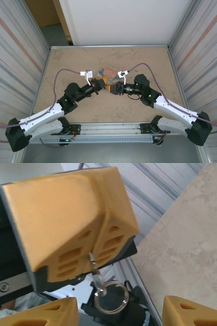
**Question:** How far must the end effector travel sideways and vertically to aim directly at the small silver key located at x=94, y=266?
**Answer:** left by 13 millimetres, then up by 10 millimetres

**Question:** Estimate how much forward motion is left before the fingertips draw even with the small silver key located at x=94, y=266.
**Answer:** approximately 16 millimetres

